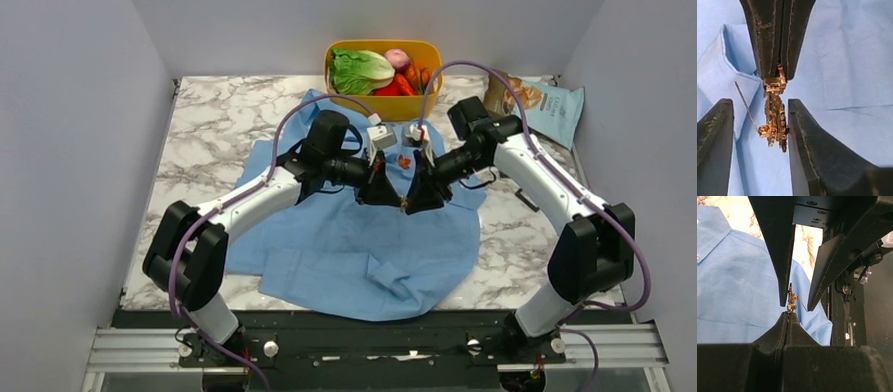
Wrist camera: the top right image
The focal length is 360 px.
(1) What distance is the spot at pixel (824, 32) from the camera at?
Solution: 12.0 inches
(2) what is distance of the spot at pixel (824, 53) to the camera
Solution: 12.0 inches
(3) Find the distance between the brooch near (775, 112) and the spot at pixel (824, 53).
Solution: 6.9 inches
